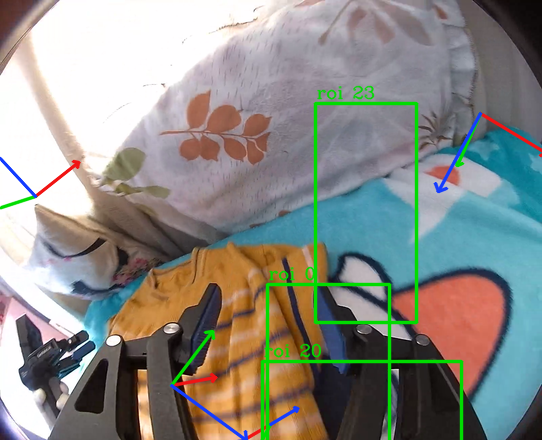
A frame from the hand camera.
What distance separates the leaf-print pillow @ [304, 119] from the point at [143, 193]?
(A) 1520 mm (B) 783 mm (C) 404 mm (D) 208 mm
D
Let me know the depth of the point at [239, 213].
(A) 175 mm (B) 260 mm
B
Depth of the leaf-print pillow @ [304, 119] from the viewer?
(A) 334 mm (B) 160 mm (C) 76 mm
B
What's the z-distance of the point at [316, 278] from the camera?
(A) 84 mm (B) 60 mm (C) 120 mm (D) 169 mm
D
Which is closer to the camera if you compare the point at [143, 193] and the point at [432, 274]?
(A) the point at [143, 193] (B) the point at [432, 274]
B
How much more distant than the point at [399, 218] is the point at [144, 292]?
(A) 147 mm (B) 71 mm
A
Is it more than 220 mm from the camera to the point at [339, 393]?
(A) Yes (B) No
B
